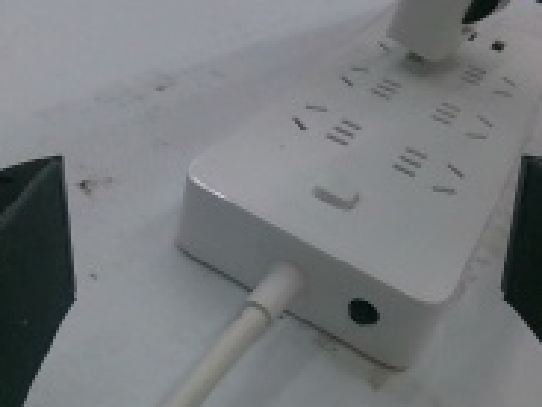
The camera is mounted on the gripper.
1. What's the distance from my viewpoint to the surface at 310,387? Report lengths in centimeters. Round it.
about 18 cm
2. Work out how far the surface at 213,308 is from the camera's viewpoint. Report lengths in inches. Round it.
about 8 in
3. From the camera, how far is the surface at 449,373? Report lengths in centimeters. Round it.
about 19 cm
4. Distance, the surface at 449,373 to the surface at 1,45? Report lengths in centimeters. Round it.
about 24 cm
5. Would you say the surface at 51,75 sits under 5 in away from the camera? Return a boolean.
false
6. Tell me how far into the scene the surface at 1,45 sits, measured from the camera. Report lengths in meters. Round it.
about 0.29 m
